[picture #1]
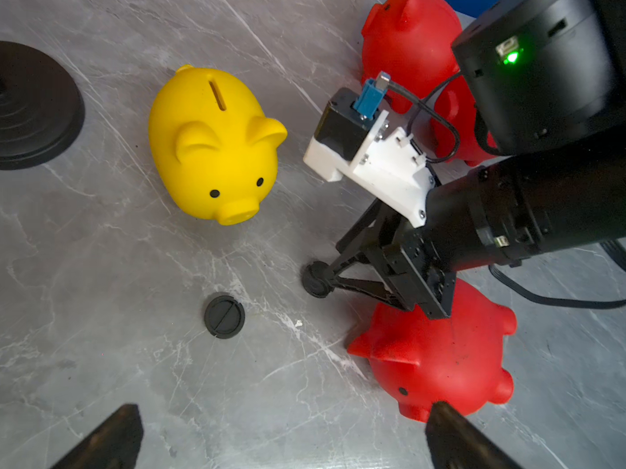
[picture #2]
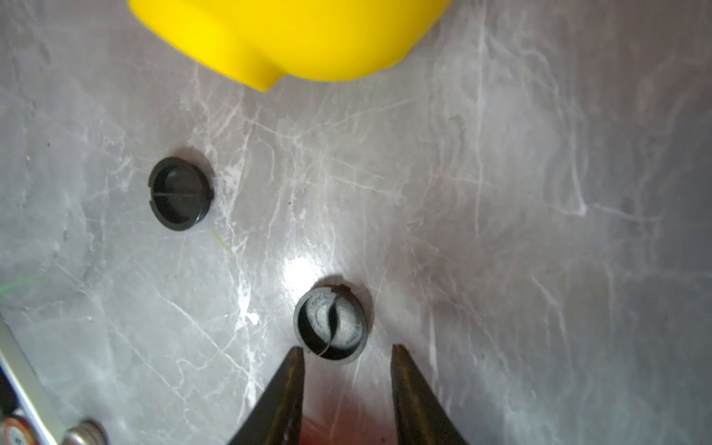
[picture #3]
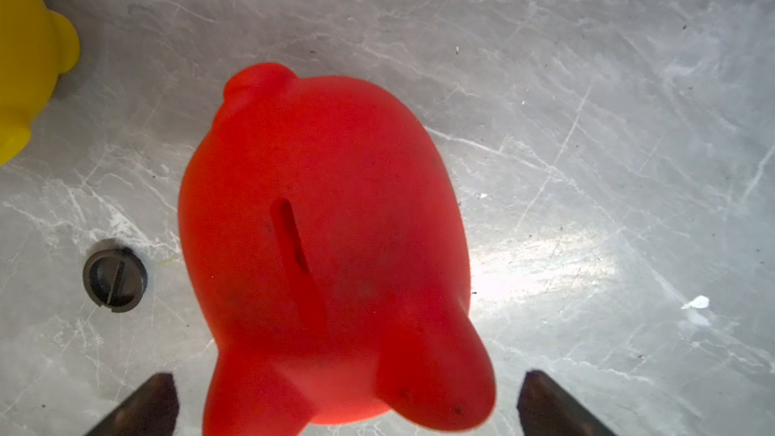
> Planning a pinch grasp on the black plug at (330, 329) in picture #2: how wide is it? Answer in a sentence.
The span of the black plug at (330, 329) in picture #2 from edge to edge is 37mm.
